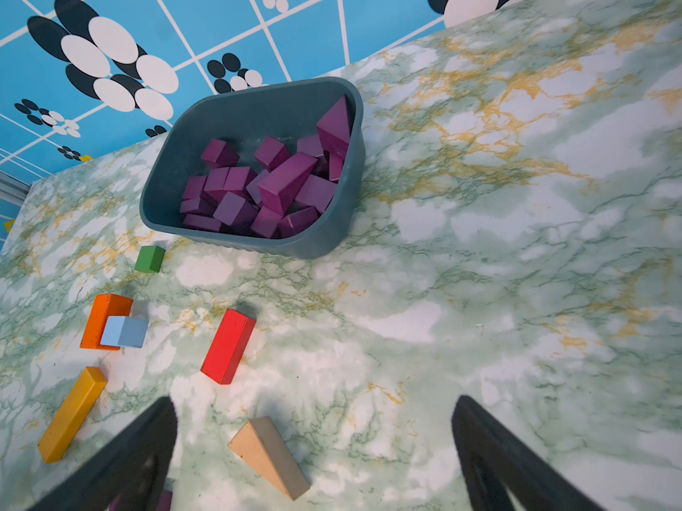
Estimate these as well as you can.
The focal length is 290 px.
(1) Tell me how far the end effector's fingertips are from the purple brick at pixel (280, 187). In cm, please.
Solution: 19.8 centimetres
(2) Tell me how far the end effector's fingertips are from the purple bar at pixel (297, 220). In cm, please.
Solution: 17.7 centimetres
